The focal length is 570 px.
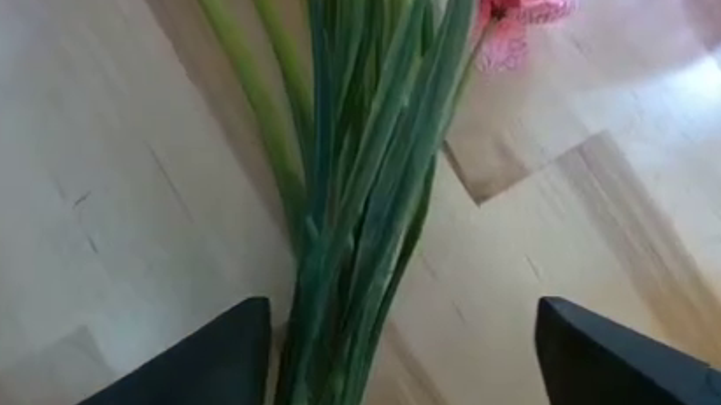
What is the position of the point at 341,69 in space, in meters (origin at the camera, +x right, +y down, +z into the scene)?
(-0.004, -0.029, 0.128)

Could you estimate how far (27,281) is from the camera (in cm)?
11.3

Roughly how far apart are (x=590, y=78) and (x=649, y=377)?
101mm

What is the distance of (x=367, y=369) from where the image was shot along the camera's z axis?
0.114m

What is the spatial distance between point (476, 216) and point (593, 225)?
0.101 ft

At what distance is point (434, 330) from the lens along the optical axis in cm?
12.6

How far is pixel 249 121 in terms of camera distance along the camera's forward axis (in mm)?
131

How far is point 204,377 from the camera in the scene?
0.071 m

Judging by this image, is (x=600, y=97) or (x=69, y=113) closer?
(x=69, y=113)

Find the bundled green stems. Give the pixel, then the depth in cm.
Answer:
(334, 377), 11.1 cm

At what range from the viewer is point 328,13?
0.449 ft

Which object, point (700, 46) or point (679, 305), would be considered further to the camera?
point (700, 46)

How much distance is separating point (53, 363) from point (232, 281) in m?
0.038

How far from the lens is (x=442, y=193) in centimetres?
13.5

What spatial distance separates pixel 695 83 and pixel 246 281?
13.2cm

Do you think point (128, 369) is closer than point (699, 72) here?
Yes

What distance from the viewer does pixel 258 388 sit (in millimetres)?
94

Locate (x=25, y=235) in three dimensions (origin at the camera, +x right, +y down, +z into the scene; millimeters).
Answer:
(-68, 7, 116)
